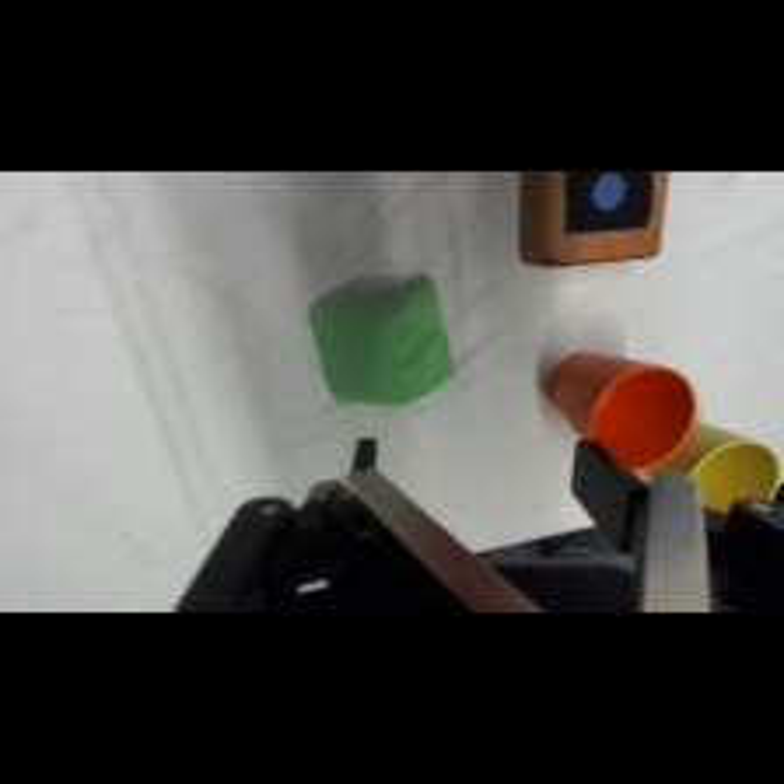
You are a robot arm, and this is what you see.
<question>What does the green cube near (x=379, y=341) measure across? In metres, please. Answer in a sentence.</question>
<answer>I'd say 0.091 m.</answer>
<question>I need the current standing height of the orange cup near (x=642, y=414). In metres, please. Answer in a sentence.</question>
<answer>I'd say 0.072 m.</answer>
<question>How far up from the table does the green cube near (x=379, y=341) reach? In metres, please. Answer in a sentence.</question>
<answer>Its top is 0.046 m up.</answer>
